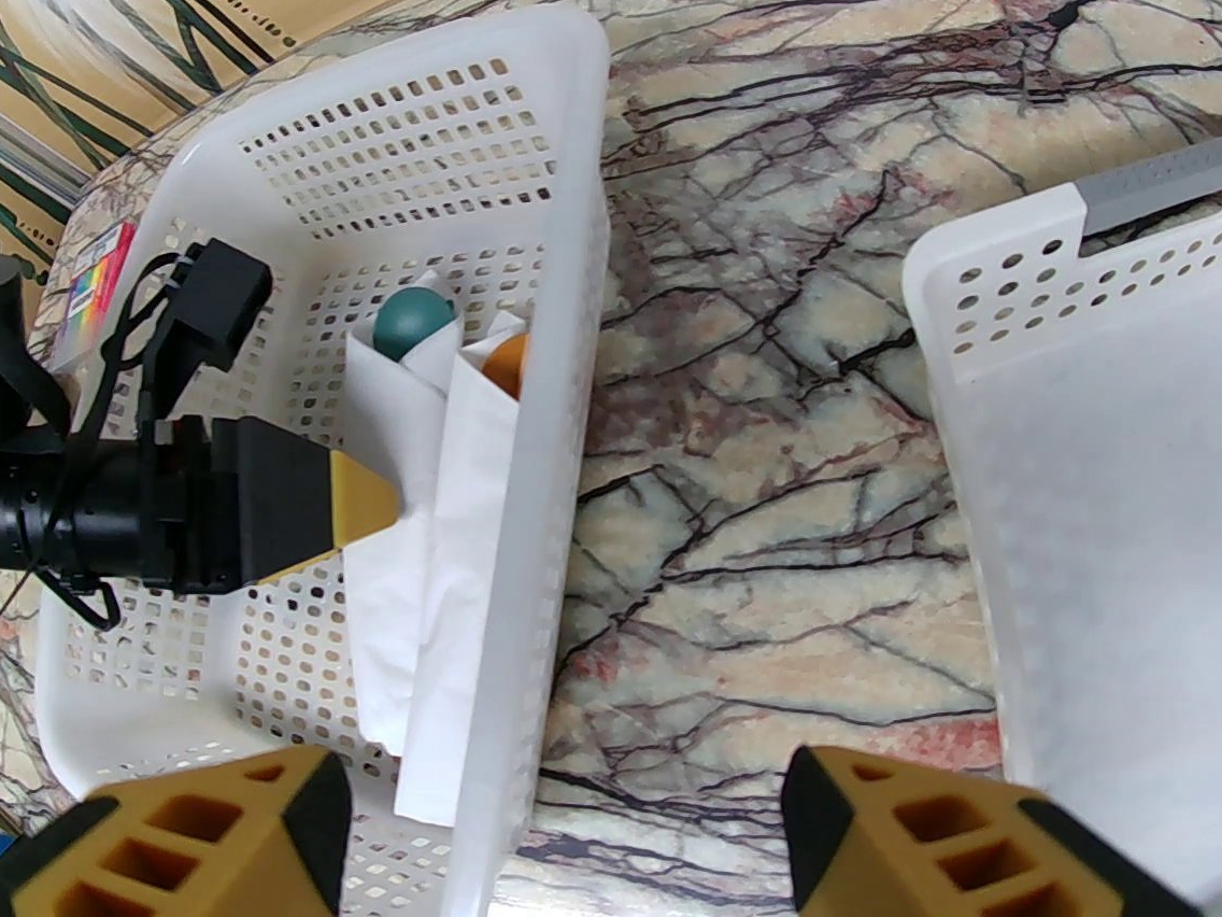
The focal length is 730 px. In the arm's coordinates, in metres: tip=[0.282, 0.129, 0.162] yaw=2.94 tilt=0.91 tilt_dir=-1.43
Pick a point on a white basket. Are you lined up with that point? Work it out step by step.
White basket: pixel (1135, 398)
Spot straight below the gripper: (771, 664)
Error right in the image ~ 0.150 m
Error up in the image ~ 0.075 m
Image right, in the arm's axes = (cos(yaw), sin(yaw)) = (cos(2.94), sin(2.94)) = (-0.980, 0.200)
Image up, in the arm's axes = (-sin(yaw), cos(yaw)) = (-0.200, -0.980)
Move = error right * image right + error up * image up = 0.150 * (-0.980, 0.200) + 0.075 * (-0.200, -0.980) = (-0.162, -0.043) m
Target = tip + move = (0.282, 0.129) + (-0.162, -0.043) = (0.120, 0.086) m
Length of the move = sqrt((-0.162)**2 + (-0.043)**2) = 0.168 m
Lined up (within 0.02 m)? 0.168 >= 0.02, so no
